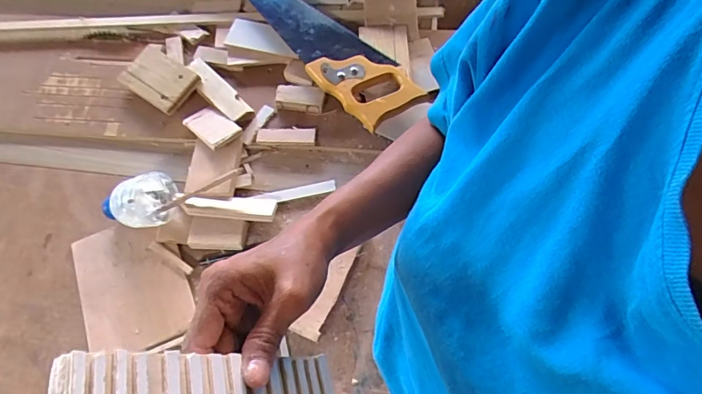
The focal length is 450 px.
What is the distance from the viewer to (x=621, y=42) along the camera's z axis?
0.200 m

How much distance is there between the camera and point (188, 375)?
210 mm

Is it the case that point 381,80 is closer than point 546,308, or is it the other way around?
point 546,308

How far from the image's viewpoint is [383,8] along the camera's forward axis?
711 millimetres

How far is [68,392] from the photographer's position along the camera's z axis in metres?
0.163

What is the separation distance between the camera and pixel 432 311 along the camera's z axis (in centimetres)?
29.4

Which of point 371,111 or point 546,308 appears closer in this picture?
point 546,308

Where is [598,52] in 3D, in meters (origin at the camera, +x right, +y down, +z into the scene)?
(0.116, -0.068, 0.208)

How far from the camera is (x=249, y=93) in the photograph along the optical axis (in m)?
0.661

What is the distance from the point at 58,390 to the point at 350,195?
208 mm

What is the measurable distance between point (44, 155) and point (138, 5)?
0.401 m

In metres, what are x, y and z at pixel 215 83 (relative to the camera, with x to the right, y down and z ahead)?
(-0.200, -0.169, 0.659)

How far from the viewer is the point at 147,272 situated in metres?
0.552

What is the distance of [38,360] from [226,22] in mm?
551

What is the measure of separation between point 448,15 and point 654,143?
0.604 metres

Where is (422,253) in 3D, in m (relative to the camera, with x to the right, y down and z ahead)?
(0.048, 0.038, 0.299)

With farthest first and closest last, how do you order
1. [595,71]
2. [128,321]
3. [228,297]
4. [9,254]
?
1. [9,254]
2. [128,321]
3. [228,297]
4. [595,71]

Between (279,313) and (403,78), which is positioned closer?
(279,313)

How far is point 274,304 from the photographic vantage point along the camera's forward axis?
0.250 m

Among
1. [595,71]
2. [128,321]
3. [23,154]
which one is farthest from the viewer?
[23,154]

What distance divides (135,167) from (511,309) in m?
0.560

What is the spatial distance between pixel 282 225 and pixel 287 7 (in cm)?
35.6

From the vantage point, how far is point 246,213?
1.871 feet
